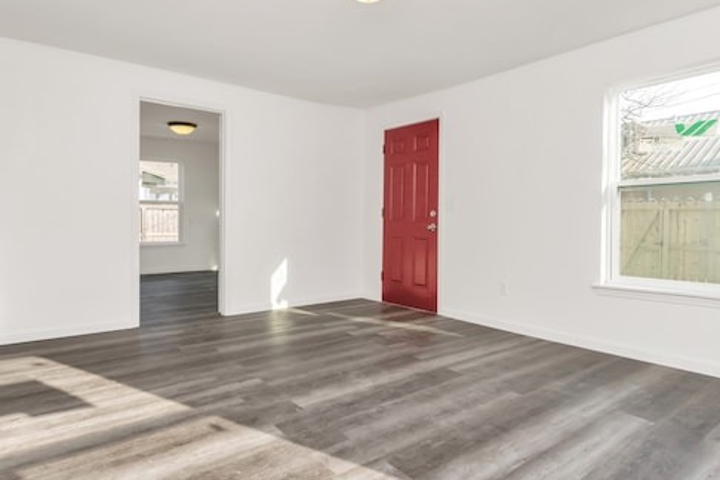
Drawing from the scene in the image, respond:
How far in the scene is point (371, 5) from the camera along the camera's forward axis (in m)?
3.14

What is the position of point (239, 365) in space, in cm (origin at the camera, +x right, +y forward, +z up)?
(-90, 334, -93)

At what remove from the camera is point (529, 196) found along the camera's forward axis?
437 cm

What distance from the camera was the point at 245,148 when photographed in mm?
5118

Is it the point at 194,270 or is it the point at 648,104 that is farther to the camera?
the point at 194,270

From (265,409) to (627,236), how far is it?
3.22 metres

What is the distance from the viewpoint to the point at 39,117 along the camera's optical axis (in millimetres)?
3807

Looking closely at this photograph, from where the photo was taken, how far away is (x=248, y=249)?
205 inches

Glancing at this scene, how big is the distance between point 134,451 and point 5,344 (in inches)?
99.1

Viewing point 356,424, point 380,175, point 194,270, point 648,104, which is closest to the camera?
point 356,424

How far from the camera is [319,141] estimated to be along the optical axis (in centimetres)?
580

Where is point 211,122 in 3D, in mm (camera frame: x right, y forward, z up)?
(-2367, 7063, 1872)

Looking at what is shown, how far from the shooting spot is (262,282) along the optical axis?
5.35 m

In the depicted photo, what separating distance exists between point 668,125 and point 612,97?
0.48m

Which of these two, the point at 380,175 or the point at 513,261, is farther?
the point at 380,175

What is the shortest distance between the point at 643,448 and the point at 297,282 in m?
4.06

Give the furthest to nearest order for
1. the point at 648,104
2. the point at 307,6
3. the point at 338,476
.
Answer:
the point at 648,104, the point at 307,6, the point at 338,476

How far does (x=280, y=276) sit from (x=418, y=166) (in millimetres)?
2138

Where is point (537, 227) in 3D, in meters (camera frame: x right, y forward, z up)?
(1.66, 4.32, 0.12)

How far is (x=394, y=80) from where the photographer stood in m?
4.86

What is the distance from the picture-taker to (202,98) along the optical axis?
187 inches

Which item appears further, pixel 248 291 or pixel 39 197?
pixel 248 291

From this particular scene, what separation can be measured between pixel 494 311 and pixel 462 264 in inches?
24.0
